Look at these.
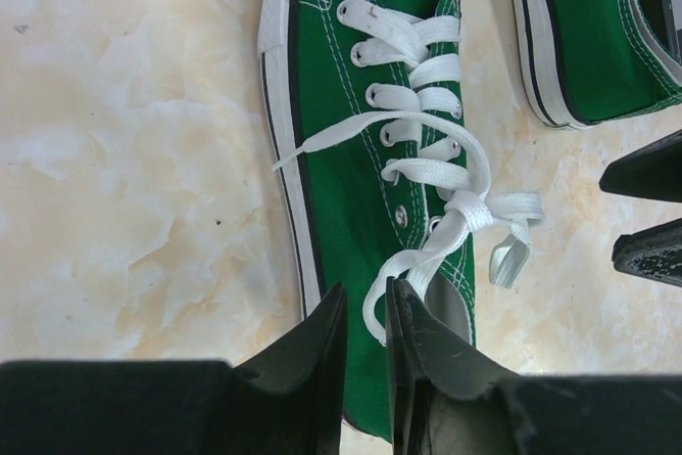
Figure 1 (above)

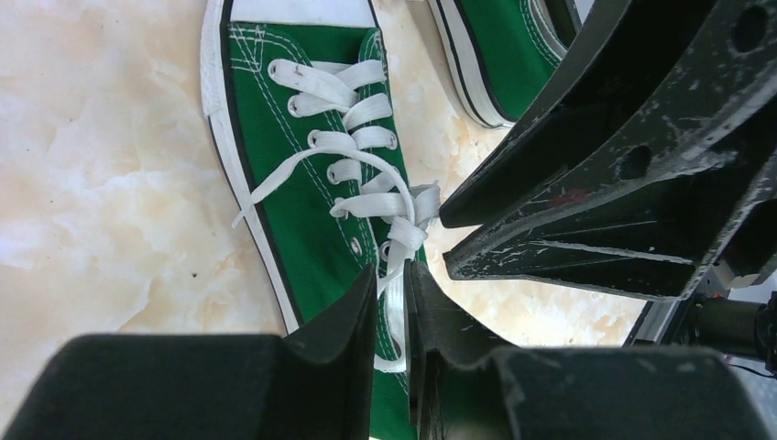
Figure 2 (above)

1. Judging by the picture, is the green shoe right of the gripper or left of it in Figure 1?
right
